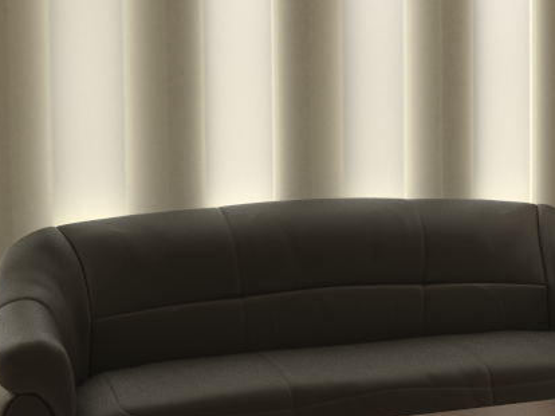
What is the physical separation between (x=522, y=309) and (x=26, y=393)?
1.89m

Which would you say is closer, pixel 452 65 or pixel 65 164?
pixel 65 164

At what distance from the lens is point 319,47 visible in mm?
4588

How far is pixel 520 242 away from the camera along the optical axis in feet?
14.7

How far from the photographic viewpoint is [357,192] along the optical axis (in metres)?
4.68

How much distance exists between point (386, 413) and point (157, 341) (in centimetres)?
86

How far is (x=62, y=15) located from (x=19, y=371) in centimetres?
147

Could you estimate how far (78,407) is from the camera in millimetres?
3618

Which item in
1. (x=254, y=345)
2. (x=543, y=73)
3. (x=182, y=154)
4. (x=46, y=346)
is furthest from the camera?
(x=543, y=73)

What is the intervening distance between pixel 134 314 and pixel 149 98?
0.84 metres

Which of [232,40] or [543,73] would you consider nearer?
[232,40]

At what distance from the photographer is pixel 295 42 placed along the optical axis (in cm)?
456

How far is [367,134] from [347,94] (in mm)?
179

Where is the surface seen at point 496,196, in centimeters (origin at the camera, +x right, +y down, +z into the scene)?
(90, -5, 484)

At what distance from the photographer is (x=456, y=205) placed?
4.48 m

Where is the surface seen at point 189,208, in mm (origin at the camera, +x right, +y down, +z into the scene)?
(-323, 1, 4519)

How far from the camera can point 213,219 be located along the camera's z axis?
4232 mm

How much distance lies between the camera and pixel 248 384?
363cm

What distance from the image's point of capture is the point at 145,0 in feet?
14.5

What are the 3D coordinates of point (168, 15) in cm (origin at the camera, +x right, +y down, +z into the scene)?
(-40, -71, 443)

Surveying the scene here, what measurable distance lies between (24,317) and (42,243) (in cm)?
44

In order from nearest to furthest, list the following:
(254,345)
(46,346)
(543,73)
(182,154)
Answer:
(46,346) → (254,345) → (182,154) → (543,73)
